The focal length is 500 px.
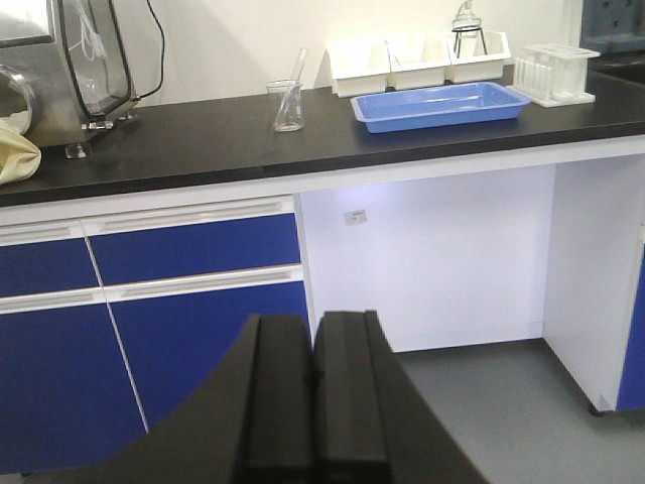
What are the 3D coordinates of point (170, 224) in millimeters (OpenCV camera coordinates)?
(-261, 6, 925)

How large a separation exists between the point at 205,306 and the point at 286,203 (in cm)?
27.3

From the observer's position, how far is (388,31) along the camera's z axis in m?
1.483

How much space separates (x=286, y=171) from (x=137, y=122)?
64.1cm

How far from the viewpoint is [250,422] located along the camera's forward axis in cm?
7.9

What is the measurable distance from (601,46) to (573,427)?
103.2 cm

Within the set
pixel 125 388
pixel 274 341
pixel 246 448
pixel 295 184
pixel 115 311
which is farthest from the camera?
pixel 125 388

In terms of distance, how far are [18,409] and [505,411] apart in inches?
45.16

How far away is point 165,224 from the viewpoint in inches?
36.42

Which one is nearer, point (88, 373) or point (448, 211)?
point (88, 373)

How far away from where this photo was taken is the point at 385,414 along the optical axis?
0.078 metres

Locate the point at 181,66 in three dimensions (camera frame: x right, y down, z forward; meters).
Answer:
(-0.390, -0.470, 1.507)

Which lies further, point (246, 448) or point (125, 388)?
point (125, 388)

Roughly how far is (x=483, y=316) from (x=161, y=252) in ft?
3.131

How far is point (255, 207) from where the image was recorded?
3.015ft

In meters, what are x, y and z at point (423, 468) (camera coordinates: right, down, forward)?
(0.015, 0.032, 0.066)

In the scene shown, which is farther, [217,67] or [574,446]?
[217,67]

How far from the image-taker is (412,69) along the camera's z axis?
51.26 inches

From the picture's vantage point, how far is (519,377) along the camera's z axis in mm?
1384

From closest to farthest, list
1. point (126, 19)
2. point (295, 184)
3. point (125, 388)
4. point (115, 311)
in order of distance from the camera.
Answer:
1. point (295, 184)
2. point (115, 311)
3. point (125, 388)
4. point (126, 19)

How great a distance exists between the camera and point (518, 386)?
1357mm

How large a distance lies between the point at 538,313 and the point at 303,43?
104.9cm

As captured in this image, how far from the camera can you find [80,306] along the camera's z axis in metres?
0.983
